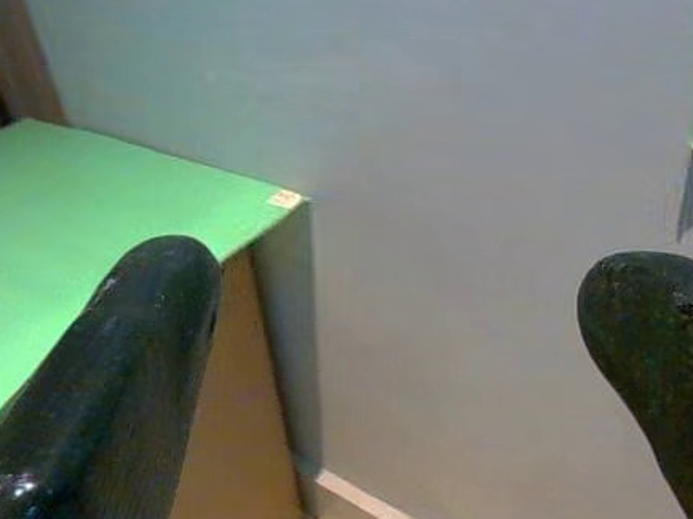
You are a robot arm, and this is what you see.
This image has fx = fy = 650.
What's the z-distance of point (x=160, y=301) from the camera? -> roughly 8.0 cm
How far back from the lens is point (x=336, y=400)? -> roughly 75.1 cm
Compare the depth of point (x=348, y=31) and point (x=658, y=85); which is closer to the camera? -> point (x=658, y=85)
Is the distance from the camera to point (x=126, y=468) smaller than the distance from the camera to point (x=323, y=232)? -> yes
Please verify whether the lens is less than 70 cm from point (x=500, y=174). -> yes
